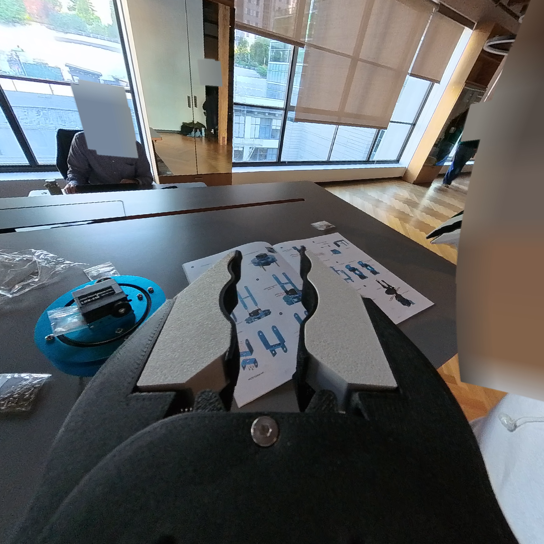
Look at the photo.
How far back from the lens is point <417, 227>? 365 cm
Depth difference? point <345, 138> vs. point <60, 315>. 435 cm
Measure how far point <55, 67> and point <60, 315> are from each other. 355 cm
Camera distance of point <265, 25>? 278 cm
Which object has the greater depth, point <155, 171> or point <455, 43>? point <455, 43>
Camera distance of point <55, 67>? 230 cm
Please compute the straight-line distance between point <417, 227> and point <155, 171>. 388 cm
